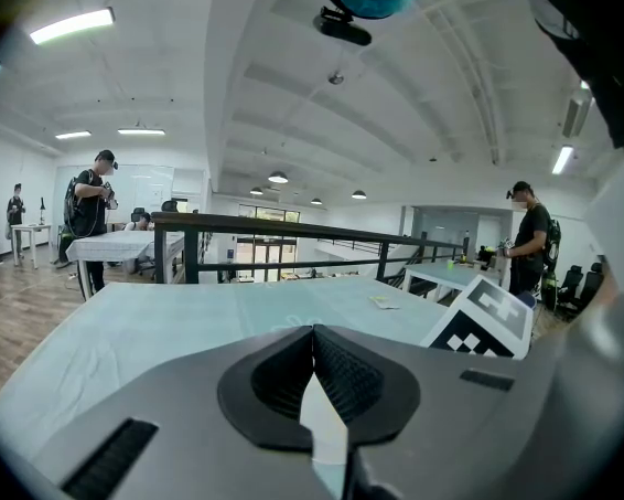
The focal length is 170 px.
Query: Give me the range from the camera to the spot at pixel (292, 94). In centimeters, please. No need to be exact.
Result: about 245 centimeters
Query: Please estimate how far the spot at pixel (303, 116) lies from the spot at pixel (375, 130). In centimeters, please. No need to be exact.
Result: about 175 centimeters
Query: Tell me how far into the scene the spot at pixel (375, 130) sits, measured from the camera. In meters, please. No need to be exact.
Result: about 3.36 meters
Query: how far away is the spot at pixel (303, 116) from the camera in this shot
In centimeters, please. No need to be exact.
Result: about 310 centimeters
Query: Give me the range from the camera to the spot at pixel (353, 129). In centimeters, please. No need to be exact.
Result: about 345 centimeters
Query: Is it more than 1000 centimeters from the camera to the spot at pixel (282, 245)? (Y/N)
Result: N
